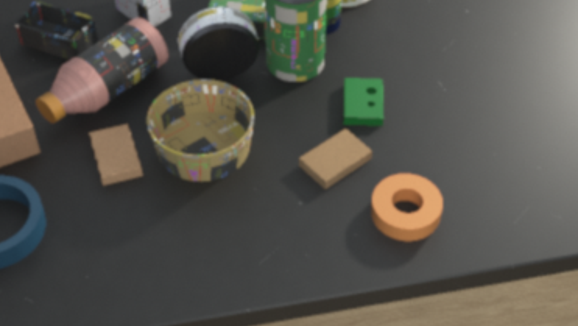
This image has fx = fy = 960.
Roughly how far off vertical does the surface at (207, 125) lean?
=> 90°
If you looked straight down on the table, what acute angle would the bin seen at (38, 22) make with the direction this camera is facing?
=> 67°
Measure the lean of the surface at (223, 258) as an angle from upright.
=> 90°
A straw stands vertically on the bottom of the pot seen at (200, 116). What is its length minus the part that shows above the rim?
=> 4.2cm
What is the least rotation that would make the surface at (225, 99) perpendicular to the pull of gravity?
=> 83°
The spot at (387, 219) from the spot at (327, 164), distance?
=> 9.4cm
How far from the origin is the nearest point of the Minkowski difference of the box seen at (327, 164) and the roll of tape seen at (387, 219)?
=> 4.0cm
